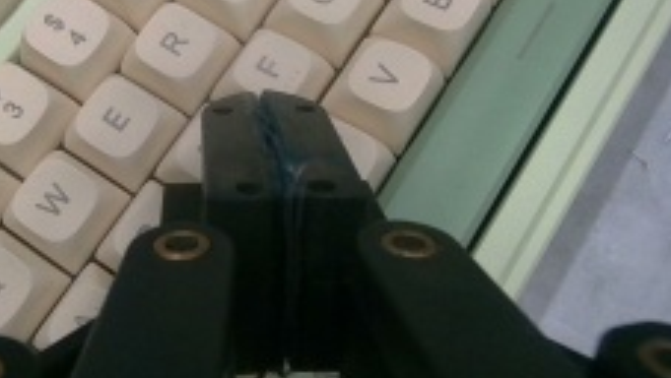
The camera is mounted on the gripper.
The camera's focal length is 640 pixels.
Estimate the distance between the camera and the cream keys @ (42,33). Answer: 115 millimeters
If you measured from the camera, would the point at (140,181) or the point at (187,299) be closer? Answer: the point at (187,299)
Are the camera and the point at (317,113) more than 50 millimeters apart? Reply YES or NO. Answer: YES
